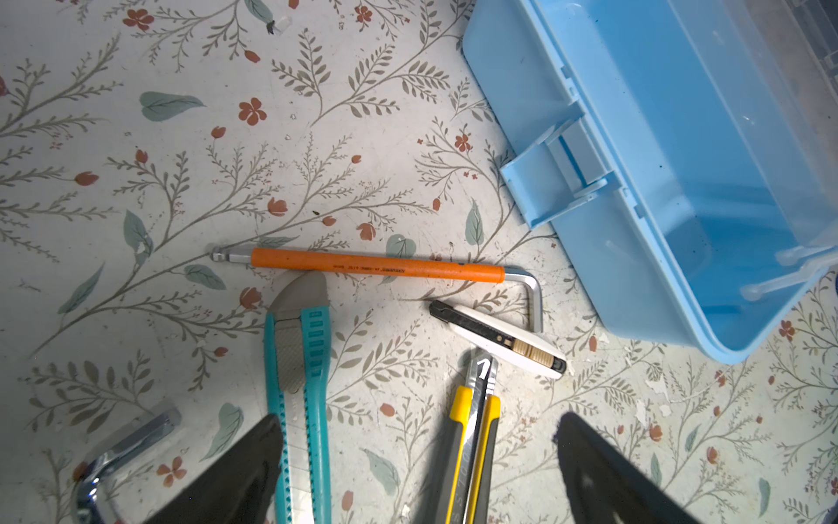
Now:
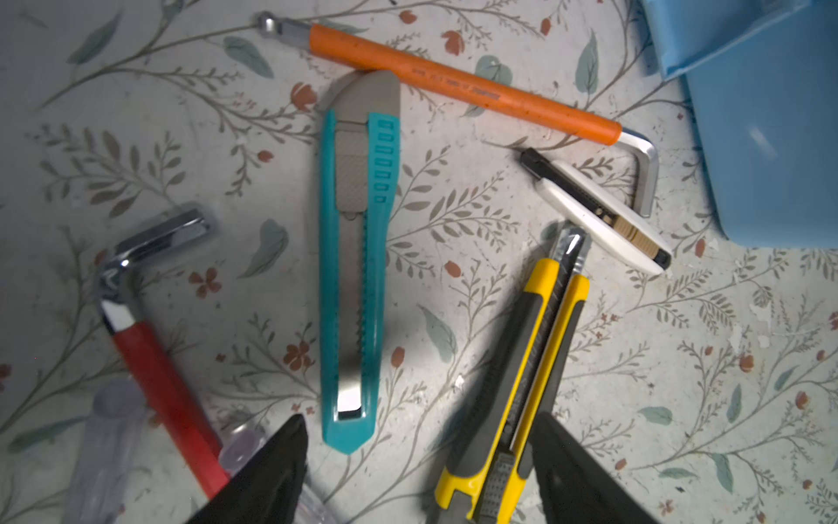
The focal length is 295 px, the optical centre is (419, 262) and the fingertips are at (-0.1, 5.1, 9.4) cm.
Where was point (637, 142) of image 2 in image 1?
[520, 277]
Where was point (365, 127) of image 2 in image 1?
[299, 321]
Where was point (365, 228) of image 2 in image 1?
[306, 399]
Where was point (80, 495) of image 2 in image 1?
out of view
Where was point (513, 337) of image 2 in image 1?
[444, 462]
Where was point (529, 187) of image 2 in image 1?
[442, 327]
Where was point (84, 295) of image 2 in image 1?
[61, 509]
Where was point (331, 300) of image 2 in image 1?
[281, 469]
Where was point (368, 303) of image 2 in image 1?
[313, 463]
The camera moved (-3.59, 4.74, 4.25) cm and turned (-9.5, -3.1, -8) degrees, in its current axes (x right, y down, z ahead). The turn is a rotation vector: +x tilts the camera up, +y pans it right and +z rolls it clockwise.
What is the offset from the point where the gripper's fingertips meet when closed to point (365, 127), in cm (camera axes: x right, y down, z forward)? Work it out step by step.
Match in image 1: (299, 321)
Lens distortion: small, but non-square pixels can throw off triangulation
Estimated depth ≈ 12.6 cm
Right of the camera ≈ -2.3 cm
Down from the camera ≈ -5.4 cm
From the fingertips = (right, down, depth) − fingertips = (-2.3, -5.4, 12.6) − (-0.1, 5.1, 9.4) = (-2.2, -10.5, 3.2) cm
If I closed now, would that point be between the fingertips? no
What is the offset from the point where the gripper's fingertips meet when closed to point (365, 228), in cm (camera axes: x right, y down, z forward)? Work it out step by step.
Match in image 1: (306, 399)
Lens distortion: small, but non-square pixels can throw off triangulation
Estimated depth ≈ 13.0 cm
Right of the camera = (x − centre x) × depth / focal length = (365 − 419) × 13.0 / 295 = -2.4 cm
Down from the camera = (y − centre y) × depth / focal length = (228 − 262) × 13.0 / 295 = -1.5 cm
From the fingertips = (right, down, depth) − fingertips = (-2.4, -1.5, 13.0) − (-0.1, 5.1, 9.4) = (-2.3, -6.6, 3.6) cm
If I closed now, would that point be between the fingertips? no
